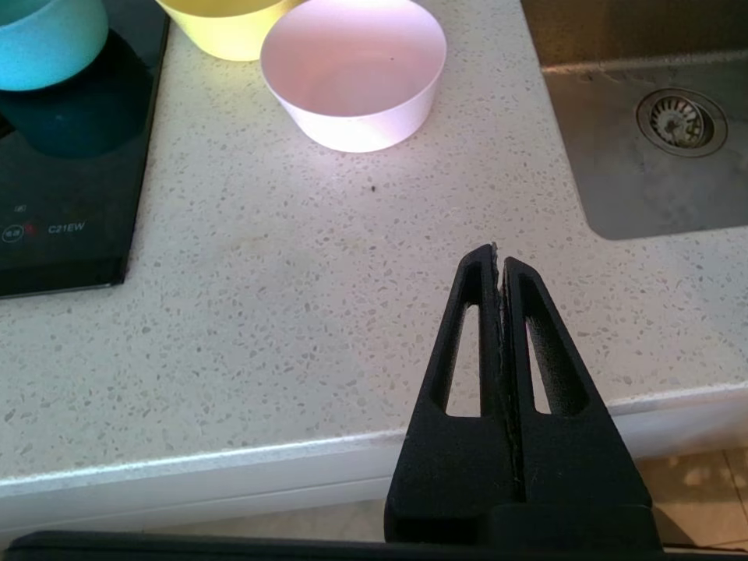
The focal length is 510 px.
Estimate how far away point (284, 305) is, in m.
0.30
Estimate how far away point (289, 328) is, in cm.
29.4
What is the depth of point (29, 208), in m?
0.33
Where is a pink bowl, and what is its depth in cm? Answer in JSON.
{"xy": [354, 74], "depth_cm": 36.2}
